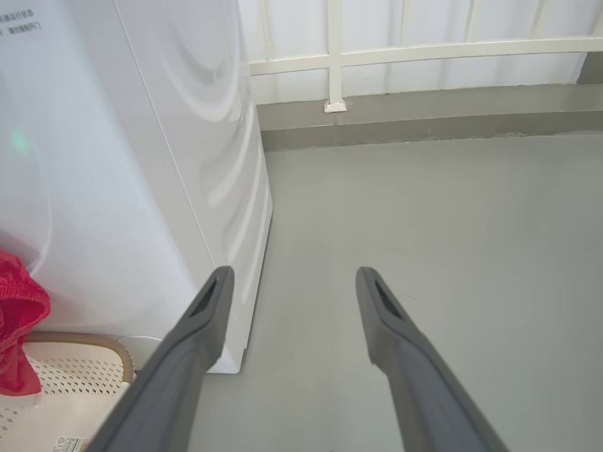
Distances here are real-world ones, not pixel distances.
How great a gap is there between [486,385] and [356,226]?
406mm

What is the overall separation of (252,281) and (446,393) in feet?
1.658

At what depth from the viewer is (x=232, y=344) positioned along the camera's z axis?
1.361ft

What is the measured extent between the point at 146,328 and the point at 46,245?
0.149m

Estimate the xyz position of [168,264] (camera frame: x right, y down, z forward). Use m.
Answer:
(-0.129, 0.037, 0.290)

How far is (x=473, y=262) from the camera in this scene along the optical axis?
0.613m

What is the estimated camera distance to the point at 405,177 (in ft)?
2.901

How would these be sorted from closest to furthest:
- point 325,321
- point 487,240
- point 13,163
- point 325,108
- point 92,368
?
point 13,163 → point 92,368 → point 325,321 → point 487,240 → point 325,108

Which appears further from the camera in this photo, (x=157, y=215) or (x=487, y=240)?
(x=487, y=240)

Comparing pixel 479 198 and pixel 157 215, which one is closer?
pixel 157 215

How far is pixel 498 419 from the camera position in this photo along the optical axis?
0.387m

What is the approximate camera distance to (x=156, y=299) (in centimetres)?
32.5

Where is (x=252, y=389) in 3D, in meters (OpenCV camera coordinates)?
(-0.075, 0.249, 0.446)

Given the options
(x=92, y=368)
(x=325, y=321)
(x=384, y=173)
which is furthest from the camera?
(x=384, y=173)

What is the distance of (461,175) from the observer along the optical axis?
2.837 ft

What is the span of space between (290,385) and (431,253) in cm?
39.0

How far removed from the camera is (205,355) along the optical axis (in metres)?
0.078

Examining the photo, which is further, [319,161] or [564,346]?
[319,161]

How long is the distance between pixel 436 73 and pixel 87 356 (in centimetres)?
129.9

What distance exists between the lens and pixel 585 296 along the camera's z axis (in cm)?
52.7

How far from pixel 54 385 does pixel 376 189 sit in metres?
0.799

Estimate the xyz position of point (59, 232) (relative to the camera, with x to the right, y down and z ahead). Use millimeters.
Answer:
(-221, 5, 268)

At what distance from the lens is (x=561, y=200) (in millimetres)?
741
